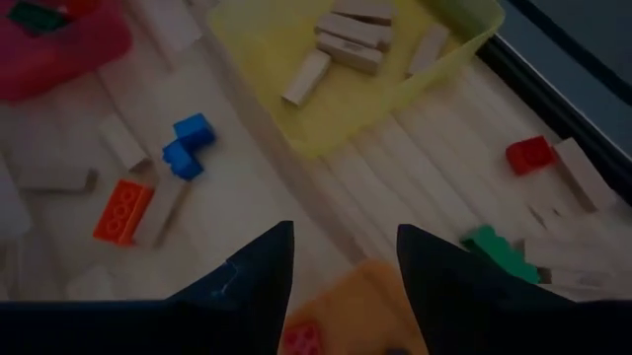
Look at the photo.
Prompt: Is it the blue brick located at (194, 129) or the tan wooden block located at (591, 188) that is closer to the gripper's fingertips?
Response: the blue brick

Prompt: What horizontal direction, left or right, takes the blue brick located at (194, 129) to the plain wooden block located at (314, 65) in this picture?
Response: right

